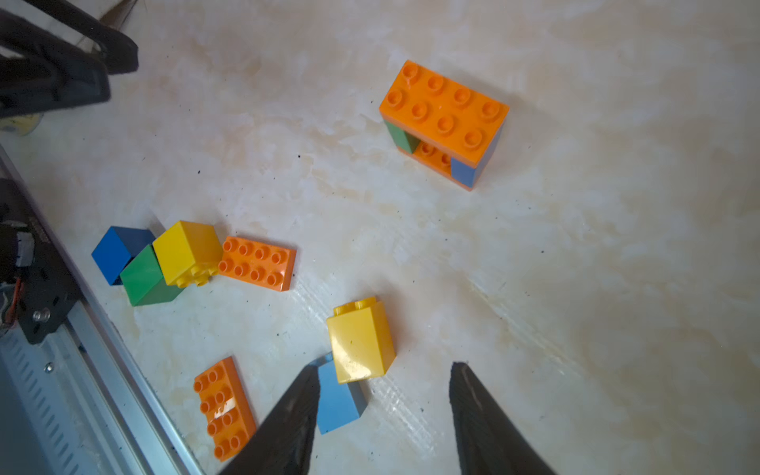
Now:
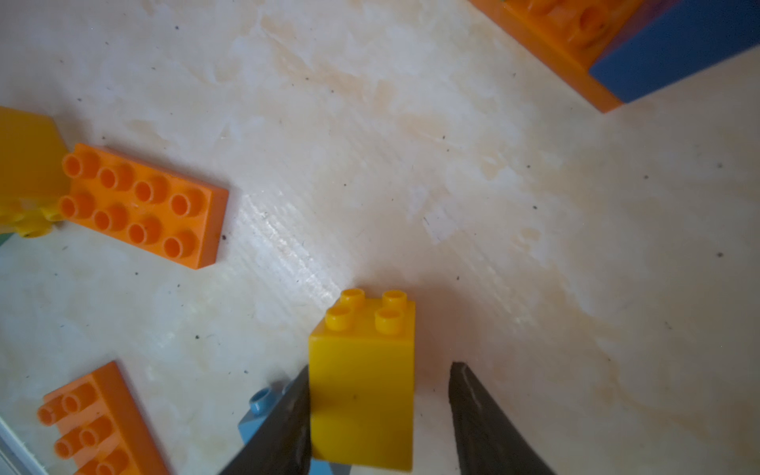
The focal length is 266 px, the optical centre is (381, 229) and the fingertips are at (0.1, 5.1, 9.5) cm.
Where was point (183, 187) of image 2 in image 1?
[276, 249]
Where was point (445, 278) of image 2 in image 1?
[407, 282]
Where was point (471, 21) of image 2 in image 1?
[403, 160]
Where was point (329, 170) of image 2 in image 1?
[345, 234]
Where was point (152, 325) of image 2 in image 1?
[253, 331]
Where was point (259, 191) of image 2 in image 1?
[311, 249]
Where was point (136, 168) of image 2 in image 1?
[254, 243]
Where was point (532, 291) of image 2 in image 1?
[452, 284]
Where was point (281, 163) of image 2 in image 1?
[322, 233]
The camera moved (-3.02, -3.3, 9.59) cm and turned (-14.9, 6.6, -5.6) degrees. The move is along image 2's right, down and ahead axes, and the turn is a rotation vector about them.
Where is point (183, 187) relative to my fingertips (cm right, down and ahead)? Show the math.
Same point in image 1: (276, 249)
Lens distortion: small
Corrected for the turn = (276, 249) rotated by (14.9, -6.6, 5.6) degrees = (238, 166)
Shift in x = 238 - 183 = 55 px
Pixels from centre = 238 - 381 = -143 px
Depth = (focal length * move right - pixels from centre * move ahead) / shift = (266 * (-3.02) - (-143) * 9.59) / 55 = (-803.32 - (-1371.37)) / 55 = 568.05 / 55 = 10.3 cm
Right of the camera = (x - centre x) * depth / focal length = (183 - 381) * 10.3 / 266 = -7.7 cm
Down from the camera = (y - centre y) * depth / focal length = (187 - 229) * 10.3 / 266 = -1.6 cm
Offset = (right, down, depth) - fingertips = (-7.7, -1.6, 10.3) - (0.1, 5.1, 9.5) = (-7.8, -6.7, 0.8) cm
Is that point where the fingertips would close? no
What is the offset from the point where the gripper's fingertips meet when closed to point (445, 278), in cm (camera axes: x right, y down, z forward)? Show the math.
Same point in image 1: (407, 282)
Lens distortion: small
Corrected for the turn = (407, 282) rotated by (14.9, -6.6, 5.6) degrees = (374, 213)
Shift in x = 374 - 445 = -71 px
Pixels from centre = 374 - 381 = -7 px
Depth = (focal length * move right - pixels from centre * move ahead) / shift = (266 * (-3.02) - (-7) * 9.59) / (-71) = (-803.32 - (-67.13)) / (-71) = -736.19 / (-71) = 10.4 cm
Right of the camera = (x - centre x) * depth / focal length = (445 - 381) * 10.4 / 266 = 2.5 cm
Down from the camera = (y - centre y) * depth / focal length = (278 - 229) * 10.4 / 266 = 1.9 cm
Offset = (right, down, depth) - fingertips = (2.5, 1.9, 10.4) - (0.1, 5.1, 9.5) = (2.4, -3.2, 0.9) cm
Is that point where the fingertips would close? no
